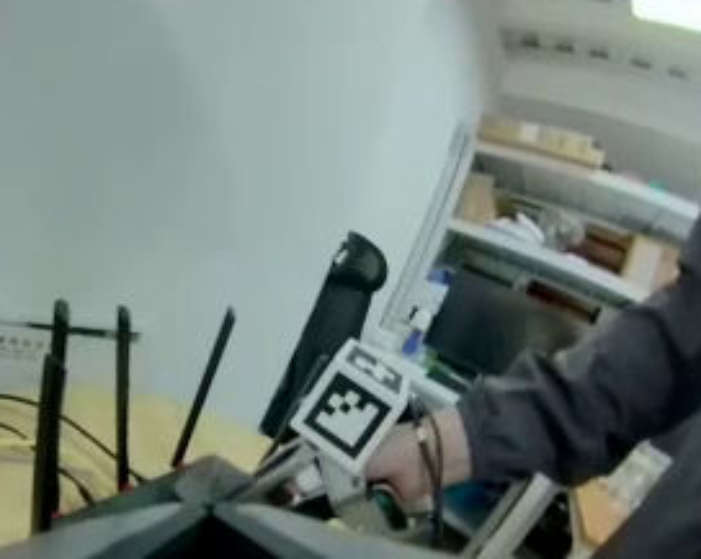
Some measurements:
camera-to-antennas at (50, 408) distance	13 centimeters
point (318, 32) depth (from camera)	68 centimeters
